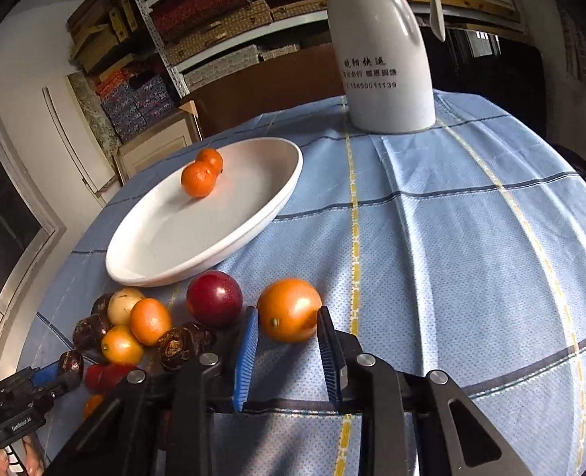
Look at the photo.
For this image, determine the depth of the spot at pixel x=308, y=324. Tell me briefly.
12.6 centimetres.
What's the depth to the spot at pixel x=267, y=153? Answer in a sentence.
It's about 30.7 centimetres away.
What's the camera's distance to the spot at pixel x=117, y=108? Tell me briefly.
Around 109.1 centimetres.
I'd like to know the distance between the spot at pixel x=248, y=148 and the spot at pixel x=308, y=324. Tell me briefly.
Around 28.0 centimetres.
I'd like the distance from the camera to the spot at pixel x=273, y=369. Tell me briefly.
12.9 centimetres, roughly.
Depth of the spot at pixel x=248, y=148 from the viewer? Tell me briefly.
33.2 centimetres, roughly.
Need to know if the spot at pixel x=262, y=413 is further from the camera than the spot at pixel x=164, y=386.
yes
How long would a straight line from the spot at pixel x=267, y=153 to the spot at pixel x=117, y=108 be? Tell me briefly.
Best guess: 150.9 centimetres.
